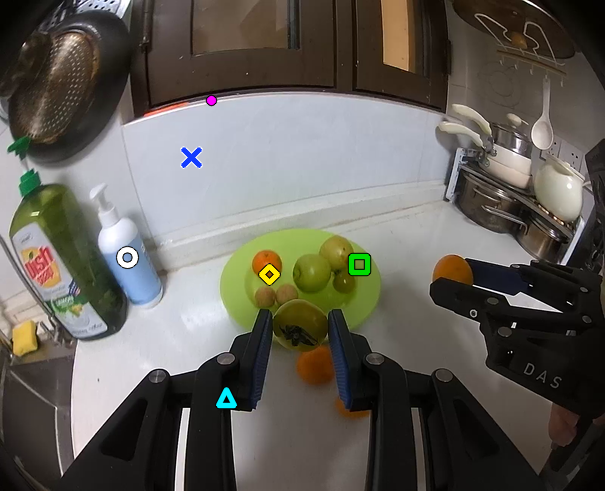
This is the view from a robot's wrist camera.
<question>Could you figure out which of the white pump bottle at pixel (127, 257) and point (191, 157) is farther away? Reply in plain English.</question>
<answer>My answer is point (191, 157).</answer>
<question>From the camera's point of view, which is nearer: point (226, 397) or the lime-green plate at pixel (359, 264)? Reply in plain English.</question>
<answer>Pretty sure it's point (226, 397).</answer>
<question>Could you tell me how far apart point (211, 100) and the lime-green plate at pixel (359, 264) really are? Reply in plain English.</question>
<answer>About 32.8 centimetres.</answer>
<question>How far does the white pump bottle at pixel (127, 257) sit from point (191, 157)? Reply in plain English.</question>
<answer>I'd say 16.3 centimetres.</answer>
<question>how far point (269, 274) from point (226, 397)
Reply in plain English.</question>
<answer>25.6 centimetres or so.</answer>
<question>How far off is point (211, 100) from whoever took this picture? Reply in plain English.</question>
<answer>Approximately 26.1 centimetres.</answer>
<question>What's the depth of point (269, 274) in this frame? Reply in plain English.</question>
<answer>I'd say 31.8 centimetres.</answer>
